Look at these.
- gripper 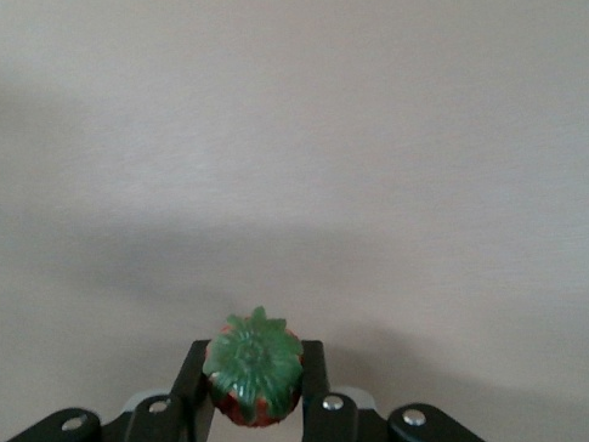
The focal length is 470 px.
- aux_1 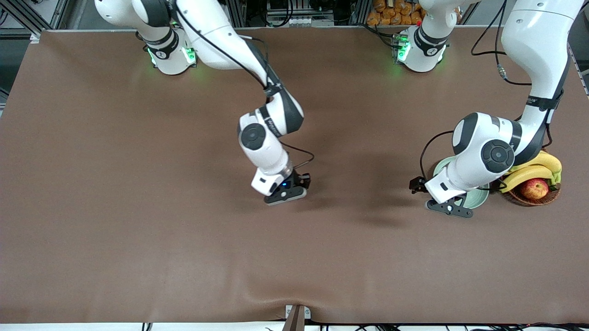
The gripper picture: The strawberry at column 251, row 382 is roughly 29 mm across.
